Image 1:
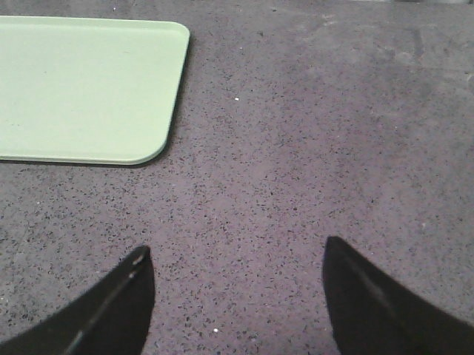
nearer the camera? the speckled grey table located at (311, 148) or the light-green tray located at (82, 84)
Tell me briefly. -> The speckled grey table, by the look of it.
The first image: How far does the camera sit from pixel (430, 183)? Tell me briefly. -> Its depth is about 35.6 cm.
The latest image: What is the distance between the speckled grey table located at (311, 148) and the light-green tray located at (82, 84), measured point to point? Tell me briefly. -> approx 28.3 cm
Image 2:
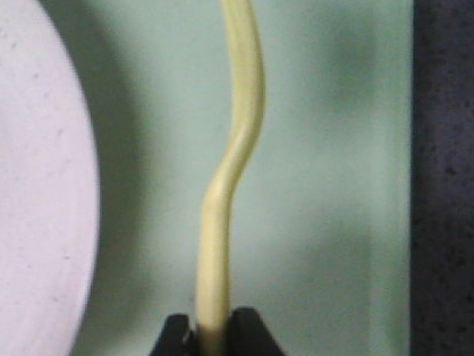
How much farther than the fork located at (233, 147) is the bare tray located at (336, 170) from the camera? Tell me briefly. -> 4.5 cm more distance.
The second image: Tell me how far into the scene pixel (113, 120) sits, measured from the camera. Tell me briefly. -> Looks like 18.0 cm.
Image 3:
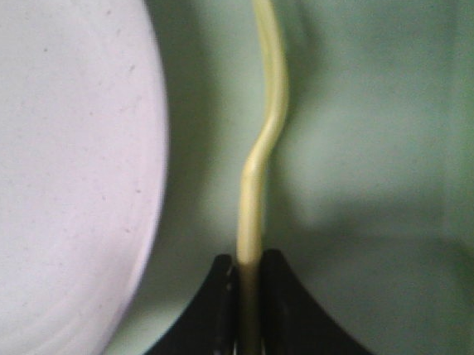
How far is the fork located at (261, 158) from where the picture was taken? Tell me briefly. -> It's 12.0 cm away.
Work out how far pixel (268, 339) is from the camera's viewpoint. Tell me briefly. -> The camera is 7.2 cm from pixel (268, 339).
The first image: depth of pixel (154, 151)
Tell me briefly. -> Depth: 36.0 cm.
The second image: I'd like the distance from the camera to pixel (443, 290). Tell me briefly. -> I'd say 16.0 cm.
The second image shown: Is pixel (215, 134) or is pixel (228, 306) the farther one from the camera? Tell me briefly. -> Pixel (215, 134), I'd say.
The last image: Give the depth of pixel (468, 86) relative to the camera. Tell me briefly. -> Roughly 11.0 cm.
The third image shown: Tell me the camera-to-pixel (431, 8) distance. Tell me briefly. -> It's about 11.4 cm away.
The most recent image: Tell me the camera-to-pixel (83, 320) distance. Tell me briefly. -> Around 13.3 cm.
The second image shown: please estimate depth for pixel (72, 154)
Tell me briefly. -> The depth is 17.2 cm.
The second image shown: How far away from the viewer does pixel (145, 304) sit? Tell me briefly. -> Looks like 17.0 cm.
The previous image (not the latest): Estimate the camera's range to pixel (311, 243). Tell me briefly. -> Pixel (311, 243) sits about 16.5 cm away.
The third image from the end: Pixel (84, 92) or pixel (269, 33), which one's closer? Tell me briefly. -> Pixel (84, 92) is nearer.
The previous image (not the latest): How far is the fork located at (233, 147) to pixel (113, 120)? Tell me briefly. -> I get 7.1 cm.
